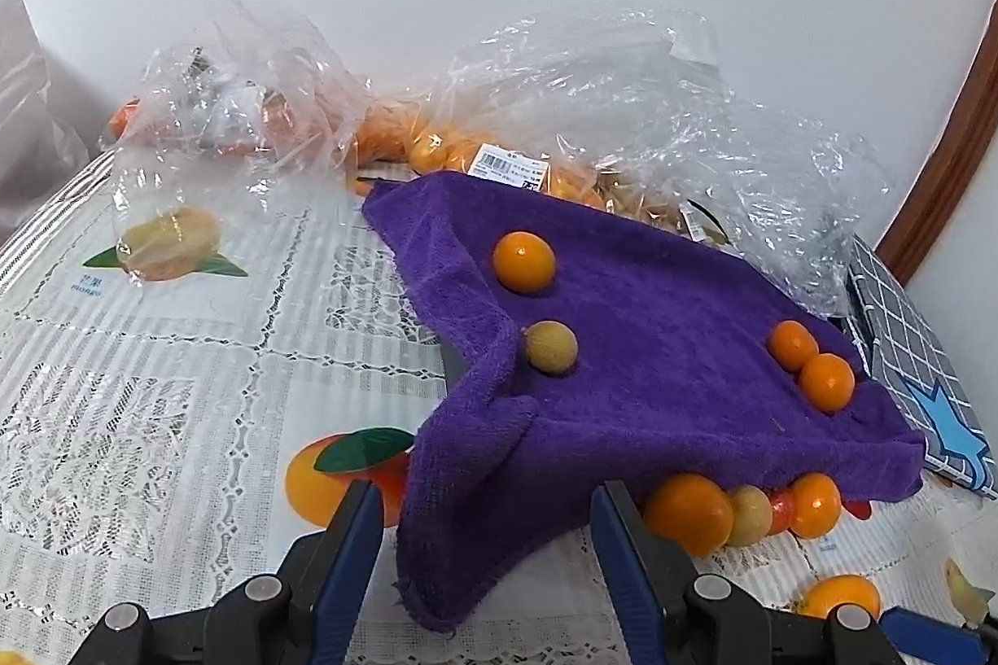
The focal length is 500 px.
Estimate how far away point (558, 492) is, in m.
0.155
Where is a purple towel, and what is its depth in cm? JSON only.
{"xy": [658, 353], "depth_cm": 27.7}
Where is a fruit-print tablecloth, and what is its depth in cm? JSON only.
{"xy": [129, 435], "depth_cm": 13.8}
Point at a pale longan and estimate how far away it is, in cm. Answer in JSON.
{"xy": [550, 349], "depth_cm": 21.7}
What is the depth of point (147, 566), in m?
0.111
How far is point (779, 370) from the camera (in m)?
0.307
